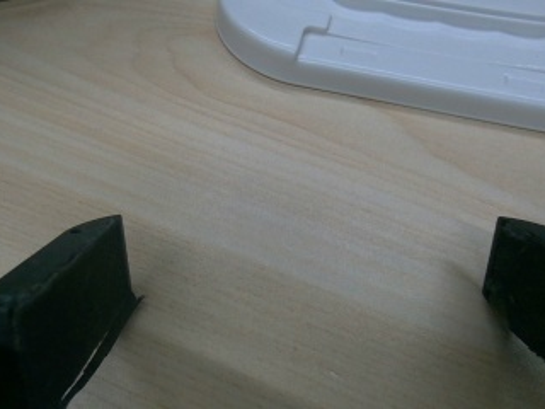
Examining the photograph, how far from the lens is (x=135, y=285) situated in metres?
0.098

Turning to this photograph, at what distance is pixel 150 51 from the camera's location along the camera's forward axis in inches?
5.47

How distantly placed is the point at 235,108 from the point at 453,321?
0.092 meters

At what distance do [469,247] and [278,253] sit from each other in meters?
0.053

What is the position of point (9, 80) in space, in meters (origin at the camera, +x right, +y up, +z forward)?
(-0.095, 0.045, 0.133)

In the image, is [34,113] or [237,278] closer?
[237,278]

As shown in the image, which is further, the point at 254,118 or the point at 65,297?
the point at 254,118

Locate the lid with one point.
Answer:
[441,51]

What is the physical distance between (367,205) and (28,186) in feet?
0.337

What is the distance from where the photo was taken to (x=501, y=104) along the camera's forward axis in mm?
119

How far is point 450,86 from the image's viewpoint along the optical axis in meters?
0.119

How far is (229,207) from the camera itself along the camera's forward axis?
0.109 meters

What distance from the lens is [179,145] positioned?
0.119 meters

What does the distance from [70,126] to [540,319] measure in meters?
0.139

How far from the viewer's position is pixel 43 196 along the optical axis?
111 millimetres

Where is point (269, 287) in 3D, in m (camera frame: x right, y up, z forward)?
(-0.001, -0.022, 0.098)

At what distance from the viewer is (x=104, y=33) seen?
0.144 meters

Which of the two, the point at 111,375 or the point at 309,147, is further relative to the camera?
the point at 309,147
